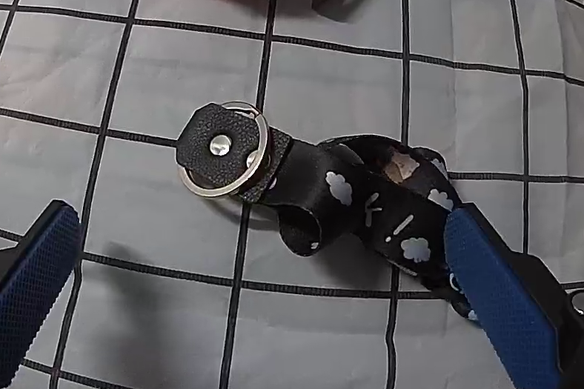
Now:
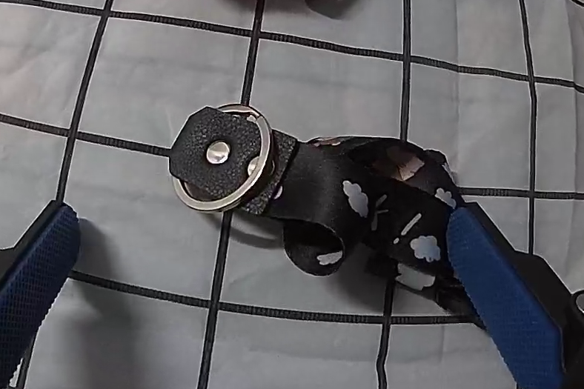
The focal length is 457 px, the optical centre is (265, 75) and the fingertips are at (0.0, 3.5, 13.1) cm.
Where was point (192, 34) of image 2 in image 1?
[210, 38]
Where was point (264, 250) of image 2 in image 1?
[273, 233]
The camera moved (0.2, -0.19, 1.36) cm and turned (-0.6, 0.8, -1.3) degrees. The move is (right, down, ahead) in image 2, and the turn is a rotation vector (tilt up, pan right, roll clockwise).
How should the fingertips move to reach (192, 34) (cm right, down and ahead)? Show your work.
Match in image 1: (210, 38)
Lens distortion: too large to triangulate
Estimated depth ~ 13.4 cm
Right of the camera = (x - centre x) * depth / focal length = (192 - 265) * 13.4 / 457 = -2.1 cm
Down from the camera = (y - centre y) * depth / focal length = (34 - 75) * 13.4 / 457 = -1.2 cm
From the fingertips = (right, down, depth) - fingertips = (-2.1, -1.2, 13.4) - (0.0, 3.5, 13.1) = (-2.1, -4.7, 0.3) cm
Between the fingers? no
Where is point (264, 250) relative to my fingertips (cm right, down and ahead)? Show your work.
Match in image 1: (273, 233)
Lens distortion: too large to triangulate
Estimated depth ~ 11.3 cm
Right of the camera ~ 0.0 cm
Down from the camera ~ 4.6 cm
From the fingertips = (right, down, depth) - fingertips = (0.0, 4.6, 11.3) - (0.0, 3.5, 13.1) = (0.0, 1.1, -1.8) cm
Between the fingers? yes
